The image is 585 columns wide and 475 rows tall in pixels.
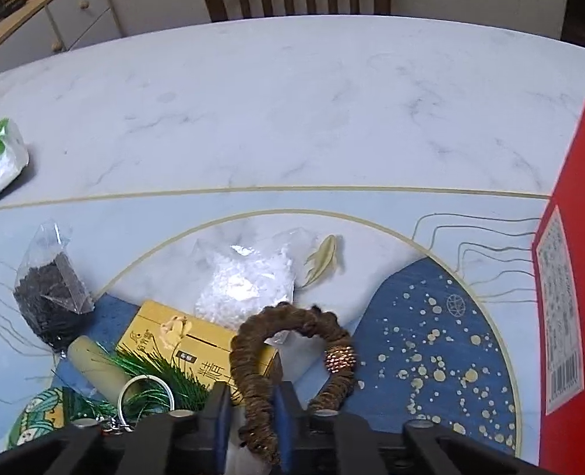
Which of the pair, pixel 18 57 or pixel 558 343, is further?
pixel 18 57

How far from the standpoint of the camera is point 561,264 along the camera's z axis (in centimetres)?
18.6

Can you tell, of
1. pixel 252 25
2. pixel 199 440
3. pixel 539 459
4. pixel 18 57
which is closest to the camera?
pixel 199 440

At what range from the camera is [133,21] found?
109.5 cm

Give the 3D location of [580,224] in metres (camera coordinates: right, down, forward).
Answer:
(0.132, -0.010, 0.168)

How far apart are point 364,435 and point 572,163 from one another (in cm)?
17.3

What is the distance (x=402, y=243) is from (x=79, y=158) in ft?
0.90

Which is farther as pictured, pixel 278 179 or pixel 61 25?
pixel 61 25

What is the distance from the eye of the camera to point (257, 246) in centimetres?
25.8

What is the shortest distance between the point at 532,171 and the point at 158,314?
0.27 meters

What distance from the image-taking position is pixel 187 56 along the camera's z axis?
1.434 ft

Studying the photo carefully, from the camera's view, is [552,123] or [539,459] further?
[552,123]

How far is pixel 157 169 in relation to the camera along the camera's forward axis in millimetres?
316

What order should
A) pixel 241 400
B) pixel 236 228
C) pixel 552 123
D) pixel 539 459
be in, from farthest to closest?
1. pixel 552 123
2. pixel 236 228
3. pixel 539 459
4. pixel 241 400

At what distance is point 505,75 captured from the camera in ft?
1.20

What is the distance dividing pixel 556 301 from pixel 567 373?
42mm

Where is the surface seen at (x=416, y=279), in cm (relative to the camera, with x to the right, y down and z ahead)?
(6.8, 2.2, 23.3)

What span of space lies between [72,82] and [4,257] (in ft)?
0.88

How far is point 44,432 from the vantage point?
0.481 feet

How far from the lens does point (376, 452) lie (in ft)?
0.25

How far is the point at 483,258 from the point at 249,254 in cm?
13.6

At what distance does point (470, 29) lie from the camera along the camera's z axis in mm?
432

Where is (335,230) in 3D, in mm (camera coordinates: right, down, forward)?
(26, -5, 260)
